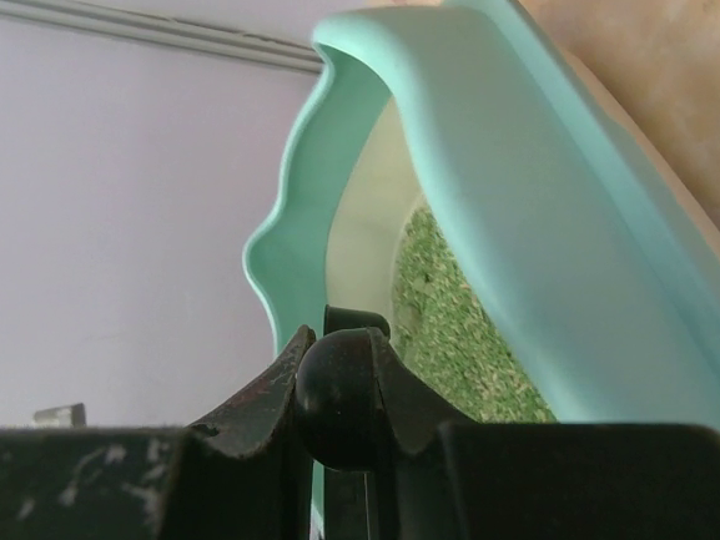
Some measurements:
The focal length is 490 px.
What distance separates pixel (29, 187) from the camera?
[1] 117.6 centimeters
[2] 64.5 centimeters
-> 2
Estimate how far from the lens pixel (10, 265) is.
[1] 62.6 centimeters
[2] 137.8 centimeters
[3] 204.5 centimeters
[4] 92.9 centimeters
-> 1
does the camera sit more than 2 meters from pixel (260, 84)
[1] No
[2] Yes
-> 1
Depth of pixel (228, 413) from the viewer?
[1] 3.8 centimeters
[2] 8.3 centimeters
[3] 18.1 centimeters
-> 2
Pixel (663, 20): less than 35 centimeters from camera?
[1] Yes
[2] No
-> 1
